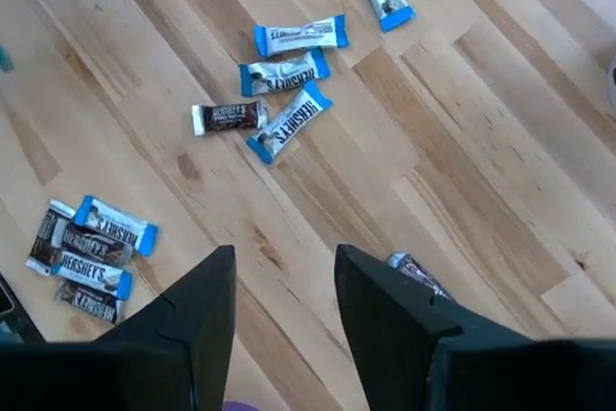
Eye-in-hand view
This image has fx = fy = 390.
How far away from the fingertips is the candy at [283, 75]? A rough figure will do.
Approximately 32 cm.
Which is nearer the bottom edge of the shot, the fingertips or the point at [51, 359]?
The point at [51, 359].
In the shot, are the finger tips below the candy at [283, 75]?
Yes.
